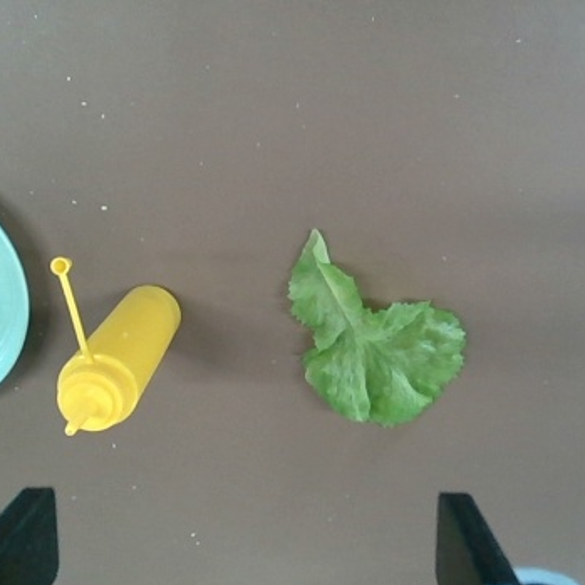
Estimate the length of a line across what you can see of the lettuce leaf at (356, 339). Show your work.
Actual span ≈ 14.6 cm
Endpoints: (287, 296), (441, 391)
Span in pixels = sqrt((441 - 287)^2 + (391 - 296)^2) = 181 px
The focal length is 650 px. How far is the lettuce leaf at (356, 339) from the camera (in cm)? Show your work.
Distance from the camera = focal length * actual span / span in pixels = 650 * 14.6 / 181 = 52.4 cm
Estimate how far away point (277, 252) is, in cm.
49.7
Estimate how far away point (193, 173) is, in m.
0.482
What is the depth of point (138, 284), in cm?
50.6
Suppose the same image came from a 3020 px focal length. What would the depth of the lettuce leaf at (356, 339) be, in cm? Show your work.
Distance from the camera = focal length * actual span / span in pixels = 3020 * 14.6 / 181 = 243.6 cm
